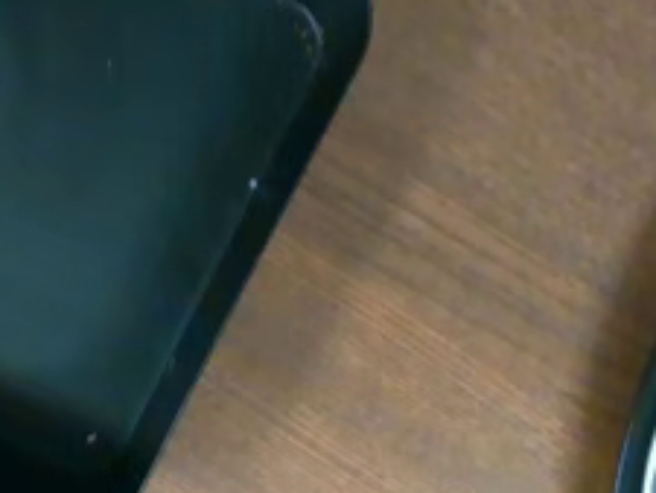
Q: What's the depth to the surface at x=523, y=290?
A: 0.321 m
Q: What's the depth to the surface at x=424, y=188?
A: 0.317 m
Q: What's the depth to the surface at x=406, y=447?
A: 0.317 m
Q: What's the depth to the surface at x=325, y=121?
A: 0.305 m
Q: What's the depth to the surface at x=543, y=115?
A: 0.321 m
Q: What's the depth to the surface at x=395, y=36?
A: 0.316 m
